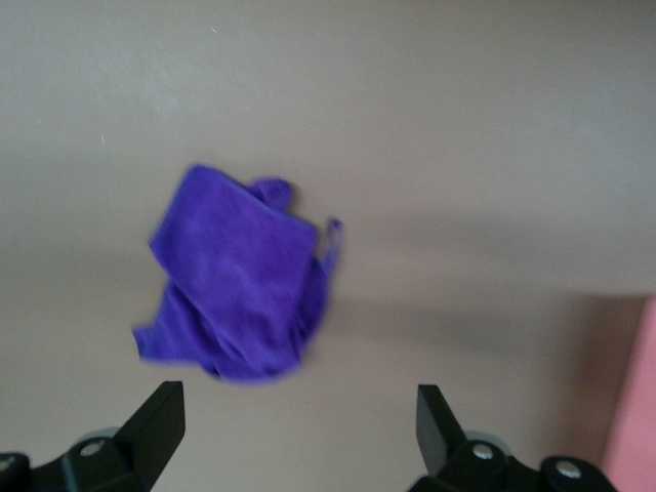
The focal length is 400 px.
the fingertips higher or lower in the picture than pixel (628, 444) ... higher
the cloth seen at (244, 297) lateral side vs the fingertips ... left
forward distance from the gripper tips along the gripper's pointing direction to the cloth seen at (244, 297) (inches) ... 7.5
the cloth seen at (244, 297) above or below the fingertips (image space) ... above
